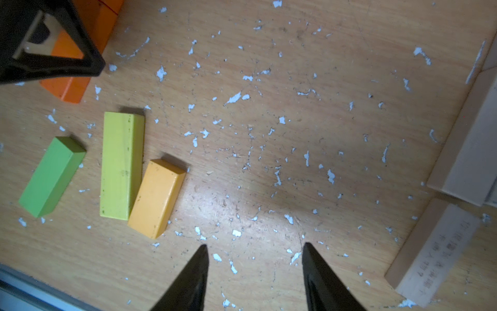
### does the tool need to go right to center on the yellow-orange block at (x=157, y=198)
nope

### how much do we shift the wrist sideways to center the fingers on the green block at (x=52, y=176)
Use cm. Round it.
19 centimeters to the left

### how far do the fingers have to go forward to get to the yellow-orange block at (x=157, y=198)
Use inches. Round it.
about 2 inches

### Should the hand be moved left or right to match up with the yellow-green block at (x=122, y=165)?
left

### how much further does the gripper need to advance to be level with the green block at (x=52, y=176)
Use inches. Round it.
about 3 inches

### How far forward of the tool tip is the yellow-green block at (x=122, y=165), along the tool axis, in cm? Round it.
about 7 centimeters

